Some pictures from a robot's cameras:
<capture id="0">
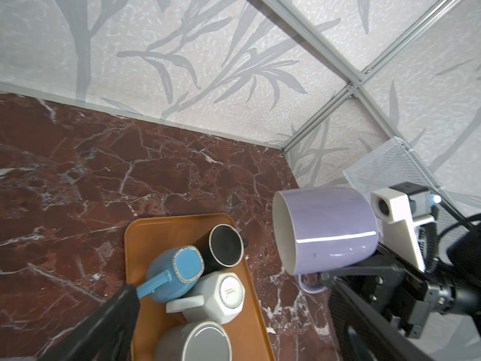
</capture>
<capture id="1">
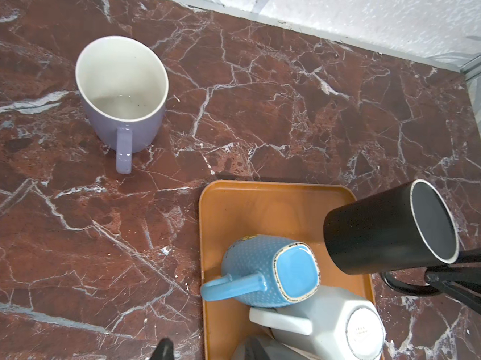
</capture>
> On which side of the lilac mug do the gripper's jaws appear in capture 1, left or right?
Right
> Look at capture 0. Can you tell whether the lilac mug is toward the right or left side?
Right
